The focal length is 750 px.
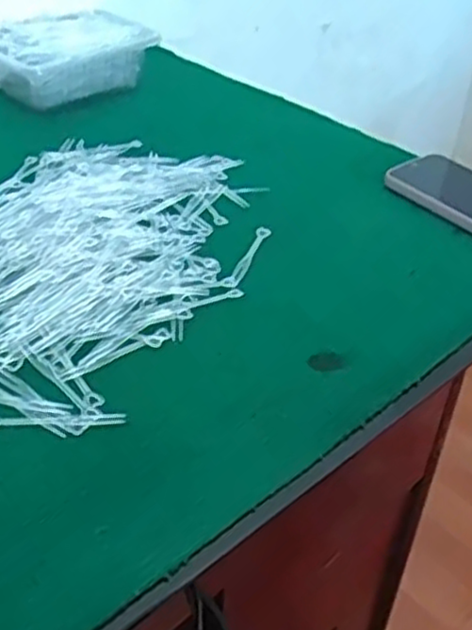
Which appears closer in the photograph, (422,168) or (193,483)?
(193,483)

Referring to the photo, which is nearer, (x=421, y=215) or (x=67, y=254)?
(x=67, y=254)

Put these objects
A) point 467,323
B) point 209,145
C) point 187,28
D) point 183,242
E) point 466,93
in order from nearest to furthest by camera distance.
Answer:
point 467,323
point 183,242
point 209,145
point 187,28
point 466,93

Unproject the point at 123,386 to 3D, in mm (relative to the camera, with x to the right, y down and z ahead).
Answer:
(-71, 45, 471)

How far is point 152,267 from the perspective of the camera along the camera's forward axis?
1.865 ft

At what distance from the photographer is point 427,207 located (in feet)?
2.164

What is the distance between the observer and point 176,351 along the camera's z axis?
0.504 m

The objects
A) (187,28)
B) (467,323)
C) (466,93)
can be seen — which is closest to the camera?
(467,323)

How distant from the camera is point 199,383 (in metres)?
0.484

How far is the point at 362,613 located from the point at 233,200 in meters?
0.506

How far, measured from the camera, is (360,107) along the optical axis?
1.327 m

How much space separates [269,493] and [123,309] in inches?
7.05

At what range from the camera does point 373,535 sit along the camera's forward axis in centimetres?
83.2

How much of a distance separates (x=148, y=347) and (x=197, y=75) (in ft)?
1.599

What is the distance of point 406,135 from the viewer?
1404 mm

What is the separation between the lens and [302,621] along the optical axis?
844 millimetres

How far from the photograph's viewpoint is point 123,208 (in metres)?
0.618

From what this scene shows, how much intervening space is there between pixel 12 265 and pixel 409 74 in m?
0.987

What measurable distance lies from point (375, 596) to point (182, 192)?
0.520 metres

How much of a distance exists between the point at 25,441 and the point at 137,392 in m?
0.074

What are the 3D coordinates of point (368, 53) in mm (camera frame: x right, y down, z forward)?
(222, -436, 1270)

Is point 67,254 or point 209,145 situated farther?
point 209,145

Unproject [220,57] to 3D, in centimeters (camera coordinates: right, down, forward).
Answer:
(-2.4, -40.0, 117.8)
